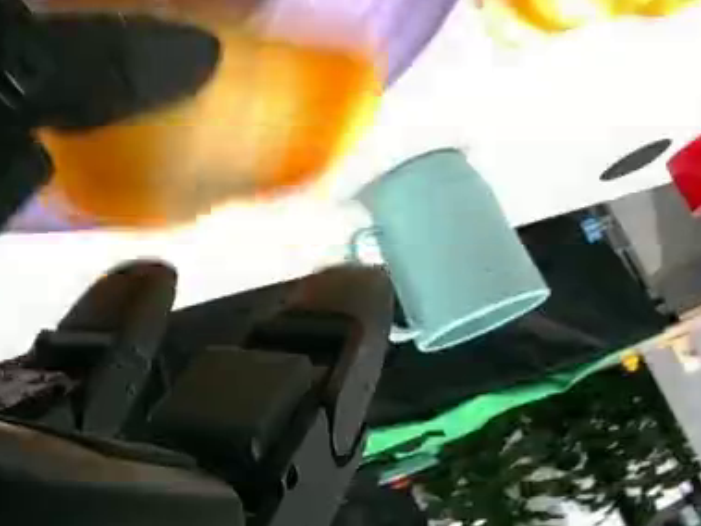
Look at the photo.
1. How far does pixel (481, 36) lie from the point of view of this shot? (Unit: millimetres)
320 mm
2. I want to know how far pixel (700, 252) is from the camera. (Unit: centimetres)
201.4 cm
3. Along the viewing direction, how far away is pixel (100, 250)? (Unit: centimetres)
34.9 cm
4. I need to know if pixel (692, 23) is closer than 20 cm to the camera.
No
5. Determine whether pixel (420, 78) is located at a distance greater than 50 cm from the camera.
No
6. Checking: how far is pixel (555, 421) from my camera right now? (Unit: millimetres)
4268 mm
